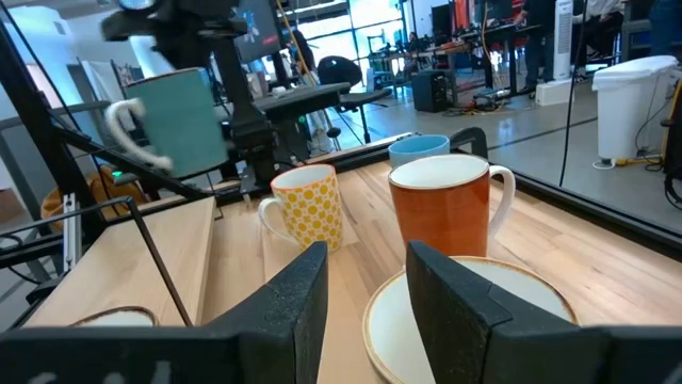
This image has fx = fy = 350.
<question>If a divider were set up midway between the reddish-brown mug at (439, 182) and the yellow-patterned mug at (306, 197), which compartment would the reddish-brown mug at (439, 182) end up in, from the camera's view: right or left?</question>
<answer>right</answer>
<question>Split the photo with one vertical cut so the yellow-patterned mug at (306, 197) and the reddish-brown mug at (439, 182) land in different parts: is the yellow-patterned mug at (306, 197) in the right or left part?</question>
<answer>left</answer>
